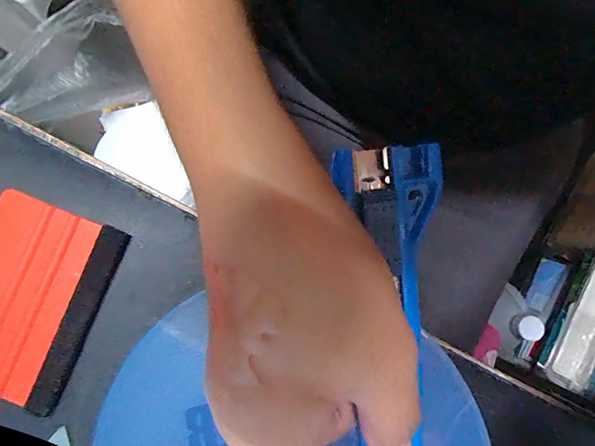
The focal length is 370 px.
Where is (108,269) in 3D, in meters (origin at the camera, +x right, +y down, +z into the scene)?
(-0.101, 0.025, 0.194)

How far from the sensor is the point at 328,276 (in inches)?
3.95

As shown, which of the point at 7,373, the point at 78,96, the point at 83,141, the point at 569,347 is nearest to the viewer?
the point at 7,373

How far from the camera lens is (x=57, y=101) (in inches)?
17.09

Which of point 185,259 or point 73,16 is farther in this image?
point 73,16

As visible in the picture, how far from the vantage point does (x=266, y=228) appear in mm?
103

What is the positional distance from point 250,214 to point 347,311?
0.123 feet

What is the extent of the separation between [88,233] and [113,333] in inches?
2.14

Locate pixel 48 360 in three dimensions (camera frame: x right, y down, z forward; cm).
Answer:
(-12.9, 7.1, 18.9)

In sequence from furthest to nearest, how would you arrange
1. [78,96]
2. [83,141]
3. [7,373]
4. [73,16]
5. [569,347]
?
[569,347], [83,141], [78,96], [73,16], [7,373]

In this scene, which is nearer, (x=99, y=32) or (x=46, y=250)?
(x=46, y=250)

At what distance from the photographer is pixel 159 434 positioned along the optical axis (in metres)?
0.172

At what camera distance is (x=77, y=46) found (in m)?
0.431

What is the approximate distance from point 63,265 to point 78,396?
0.069 m

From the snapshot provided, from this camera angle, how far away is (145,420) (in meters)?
0.173

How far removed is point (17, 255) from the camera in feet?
0.634

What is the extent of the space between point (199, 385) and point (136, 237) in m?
0.084

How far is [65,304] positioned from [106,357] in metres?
0.035

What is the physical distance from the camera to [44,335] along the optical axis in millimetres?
189

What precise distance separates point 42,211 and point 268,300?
0.162 meters

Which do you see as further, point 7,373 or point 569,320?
point 569,320

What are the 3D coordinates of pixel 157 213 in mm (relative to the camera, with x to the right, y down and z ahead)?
(-76, -5, 200)

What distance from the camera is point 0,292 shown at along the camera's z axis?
0.192 meters
